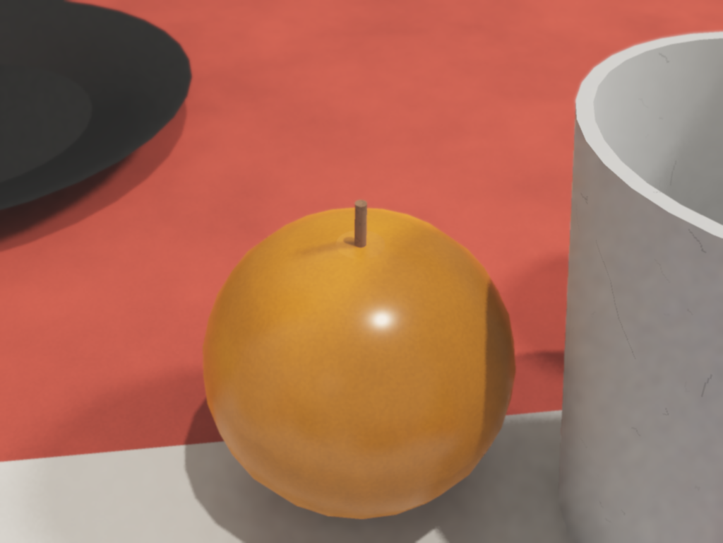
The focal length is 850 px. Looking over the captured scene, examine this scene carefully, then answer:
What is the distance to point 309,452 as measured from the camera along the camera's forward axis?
16.6 centimetres

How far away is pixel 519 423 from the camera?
0.225 meters

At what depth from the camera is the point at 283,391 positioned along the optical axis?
0.539 feet

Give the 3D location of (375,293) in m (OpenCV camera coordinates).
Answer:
(0.003, 0.004, 0.167)

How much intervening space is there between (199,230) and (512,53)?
0.200 metres

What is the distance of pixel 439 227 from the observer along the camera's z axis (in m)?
0.299

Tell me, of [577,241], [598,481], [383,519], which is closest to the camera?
[577,241]

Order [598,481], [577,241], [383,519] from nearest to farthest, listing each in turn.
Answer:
[577,241] < [598,481] < [383,519]

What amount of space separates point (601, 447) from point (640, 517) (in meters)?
0.016

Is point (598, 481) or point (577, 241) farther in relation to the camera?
point (598, 481)

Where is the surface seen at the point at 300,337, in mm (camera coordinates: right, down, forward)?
(-12, 13, 164)

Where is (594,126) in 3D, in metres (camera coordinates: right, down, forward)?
(0.039, -0.024, 0.141)

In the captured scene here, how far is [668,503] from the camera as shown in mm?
158

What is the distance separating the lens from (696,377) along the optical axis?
135 mm

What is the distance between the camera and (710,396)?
135 millimetres

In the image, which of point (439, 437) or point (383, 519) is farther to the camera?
point (383, 519)

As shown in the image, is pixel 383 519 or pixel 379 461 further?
pixel 383 519

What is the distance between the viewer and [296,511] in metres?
0.202

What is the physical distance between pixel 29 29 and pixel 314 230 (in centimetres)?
28.4

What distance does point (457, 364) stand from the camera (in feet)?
0.548

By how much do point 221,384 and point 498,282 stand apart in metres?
0.125

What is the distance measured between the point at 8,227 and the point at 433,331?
7.53 inches

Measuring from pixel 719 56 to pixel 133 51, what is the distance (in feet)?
0.903
